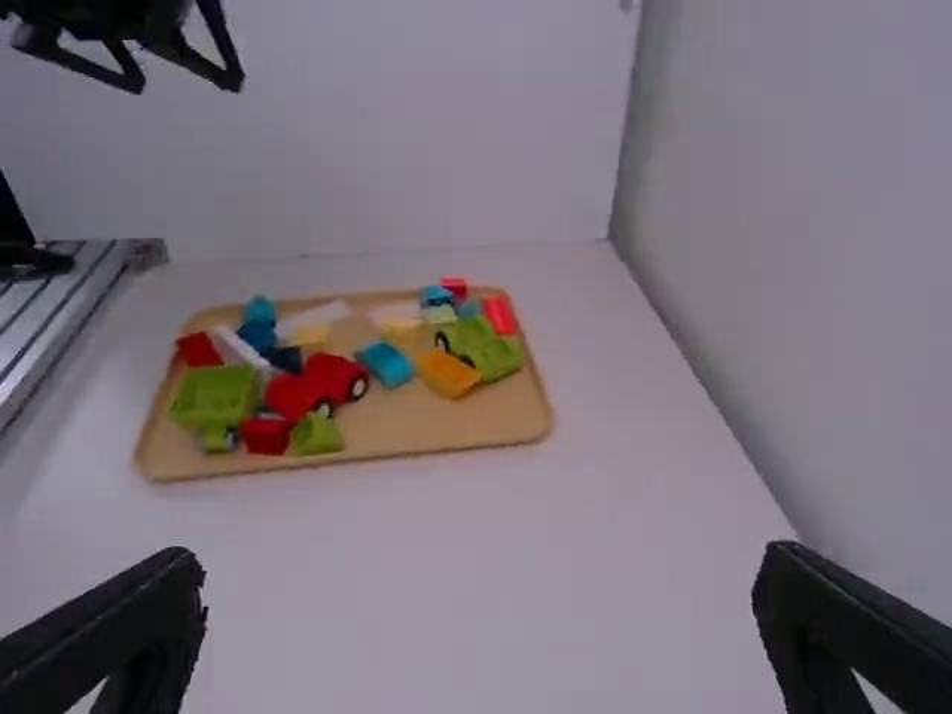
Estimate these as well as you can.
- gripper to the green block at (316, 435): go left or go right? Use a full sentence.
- For alignment with the green block at (316, 435), the direction of travel is left.
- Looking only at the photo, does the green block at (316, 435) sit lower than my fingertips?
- No.
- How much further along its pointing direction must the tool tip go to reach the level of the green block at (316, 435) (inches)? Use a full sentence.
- The gripper's remaining advance to be level with the green block at (316, 435) is 14.1in.
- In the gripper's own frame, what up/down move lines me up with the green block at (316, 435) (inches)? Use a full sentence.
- For the arm to point straight at the green block at (316, 435), its up/down shift in the gripper's frame is 8.0in down.
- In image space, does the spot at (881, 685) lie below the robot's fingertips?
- Yes.
